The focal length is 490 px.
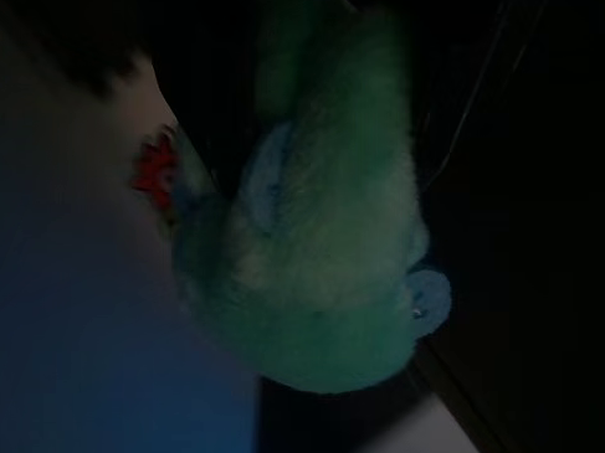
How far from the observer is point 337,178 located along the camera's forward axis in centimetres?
7.4

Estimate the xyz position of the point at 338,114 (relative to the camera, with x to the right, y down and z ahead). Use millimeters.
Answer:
(5, -16, 72)

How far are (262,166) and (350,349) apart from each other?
3.8cm

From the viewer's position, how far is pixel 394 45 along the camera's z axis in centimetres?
7.3

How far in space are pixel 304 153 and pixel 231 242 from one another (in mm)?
21

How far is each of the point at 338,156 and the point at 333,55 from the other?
0.58 inches

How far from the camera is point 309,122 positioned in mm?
74

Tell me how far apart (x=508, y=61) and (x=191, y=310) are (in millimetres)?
74

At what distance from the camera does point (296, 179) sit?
0.076 metres

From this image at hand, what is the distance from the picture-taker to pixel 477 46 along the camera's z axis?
2.79 inches

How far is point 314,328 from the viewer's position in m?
0.089

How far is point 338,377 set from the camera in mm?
97

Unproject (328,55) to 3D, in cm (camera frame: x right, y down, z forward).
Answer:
(0.4, -2.5, 7.4)

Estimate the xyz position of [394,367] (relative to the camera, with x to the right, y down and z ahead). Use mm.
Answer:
(19, 29, 101)

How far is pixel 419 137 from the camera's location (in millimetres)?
78

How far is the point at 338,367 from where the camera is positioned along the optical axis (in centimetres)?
9.5

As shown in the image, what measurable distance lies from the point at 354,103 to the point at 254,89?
1.6 centimetres

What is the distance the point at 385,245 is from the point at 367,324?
18mm
